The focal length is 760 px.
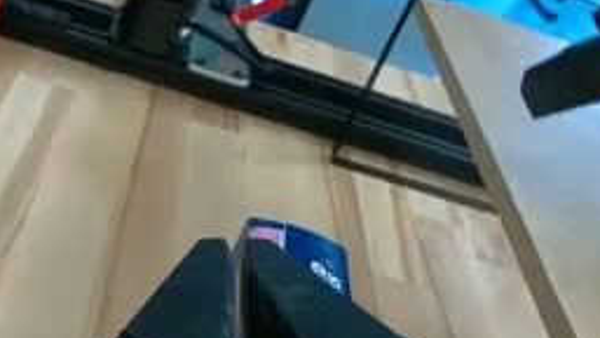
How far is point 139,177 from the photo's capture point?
1.606 feet

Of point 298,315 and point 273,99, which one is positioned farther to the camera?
point 273,99

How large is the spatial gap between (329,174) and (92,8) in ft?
0.785

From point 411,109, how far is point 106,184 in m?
0.306

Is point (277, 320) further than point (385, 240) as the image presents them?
No

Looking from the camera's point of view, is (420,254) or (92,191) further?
(420,254)

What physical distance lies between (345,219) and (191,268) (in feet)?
1.494

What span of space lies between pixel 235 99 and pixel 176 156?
0.318ft

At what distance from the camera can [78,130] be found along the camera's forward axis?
0.506 meters

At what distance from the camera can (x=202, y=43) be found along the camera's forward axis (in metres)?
0.617

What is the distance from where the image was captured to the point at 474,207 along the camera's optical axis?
2.073 ft

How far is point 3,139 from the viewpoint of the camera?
1.522ft

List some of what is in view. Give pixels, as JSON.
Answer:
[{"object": "blue box", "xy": [298, 261]}]

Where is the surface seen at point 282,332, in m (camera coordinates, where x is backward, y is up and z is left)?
(-0.081, -0.017, 0.002)

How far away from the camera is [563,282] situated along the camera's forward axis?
299 millimetres

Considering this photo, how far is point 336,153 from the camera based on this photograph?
613mm

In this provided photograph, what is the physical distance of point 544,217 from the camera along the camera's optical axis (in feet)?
1.099

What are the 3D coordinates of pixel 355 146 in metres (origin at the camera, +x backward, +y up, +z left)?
(-0.633, 0.018, -0.042)
